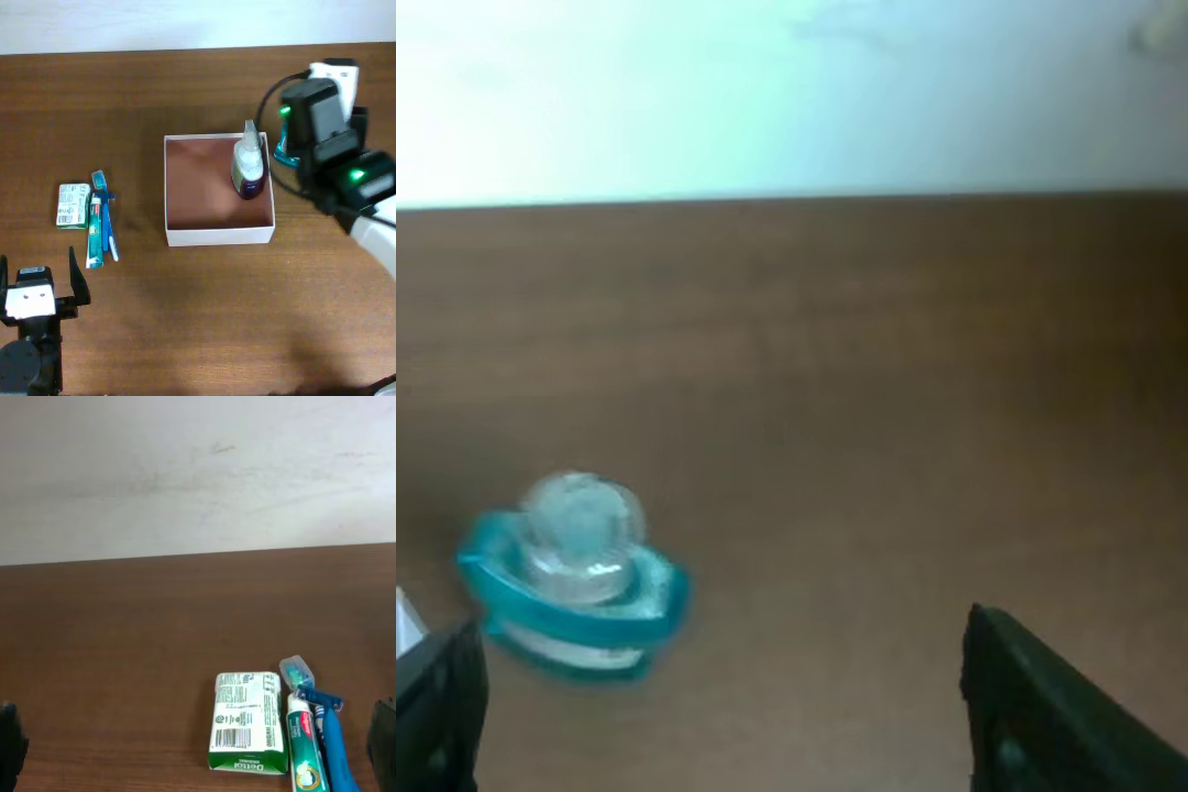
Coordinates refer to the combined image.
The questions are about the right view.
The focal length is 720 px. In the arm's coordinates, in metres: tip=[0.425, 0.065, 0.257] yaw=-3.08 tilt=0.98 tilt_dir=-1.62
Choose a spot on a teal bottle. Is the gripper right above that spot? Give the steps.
Teal bottle: at (579, 577)
Spot straight below the gripper: (599, 771)
Error right in the image ~ -0.017 m
Error up in the image ~ 0.038 m
Image right, in the arm's axes = (cos(yaw), sin(yaw)) = (cos(-3.08), sin(-3.08)) = (-0.998, -0.062)
Image up, in the arm's axes = (-sin(yaw), cos(yaw)) = (0.062, -0.998)
Move = error right * image right + error up * image up = -0.017 * (-0.998, -0.062) + 0.038 * (0.062, -0.998) = (0.019, -0.037) m
Target = tip + move = (0.425, 0.065) + (0.019, -0.037) = (0.444, 0.028) m
Length of the move = sqrt(0.019**2 + (-0.037)**2) = 0.042 m
Lined up (within 0.02 m)? 0.042 >= 0.02, so no
